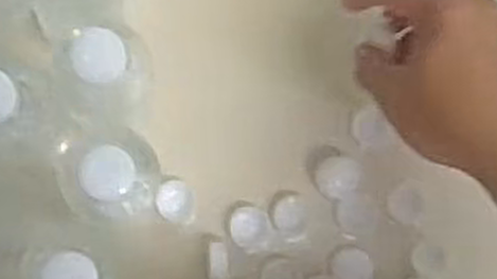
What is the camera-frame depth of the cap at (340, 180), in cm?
58.7
